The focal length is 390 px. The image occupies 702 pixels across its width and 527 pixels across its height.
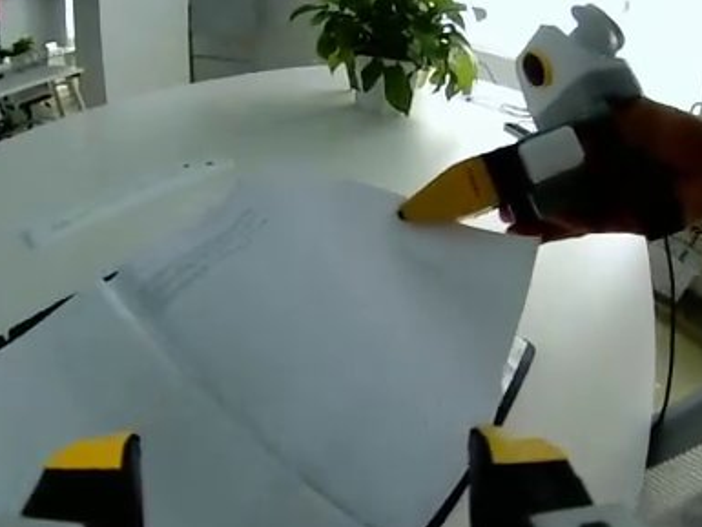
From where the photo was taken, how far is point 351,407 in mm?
217

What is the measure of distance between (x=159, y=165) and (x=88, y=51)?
2509 mm

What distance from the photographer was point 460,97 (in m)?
1.12

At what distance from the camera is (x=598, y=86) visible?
17.0 cm

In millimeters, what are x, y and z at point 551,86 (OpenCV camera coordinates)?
(128, -108, 198)

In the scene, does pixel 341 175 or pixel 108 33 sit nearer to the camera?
pixel 341 175

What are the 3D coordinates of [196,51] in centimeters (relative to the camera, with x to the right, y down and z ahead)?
(-140.3, -200.7, 300.8)

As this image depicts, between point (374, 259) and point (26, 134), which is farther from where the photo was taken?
point (26, 134)

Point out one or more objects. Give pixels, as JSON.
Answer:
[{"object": "lifted page", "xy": [263, 352]}]

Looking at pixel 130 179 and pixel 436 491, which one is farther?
pixel 130 179

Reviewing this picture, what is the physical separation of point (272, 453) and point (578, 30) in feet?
1.00

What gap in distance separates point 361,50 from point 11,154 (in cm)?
74.4

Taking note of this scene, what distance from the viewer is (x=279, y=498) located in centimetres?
16.9

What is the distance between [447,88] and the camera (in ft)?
2.67

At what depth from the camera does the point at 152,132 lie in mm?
603

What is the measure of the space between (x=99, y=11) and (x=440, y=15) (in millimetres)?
2353

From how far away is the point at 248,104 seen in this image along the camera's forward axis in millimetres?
777

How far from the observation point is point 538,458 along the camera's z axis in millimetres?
87
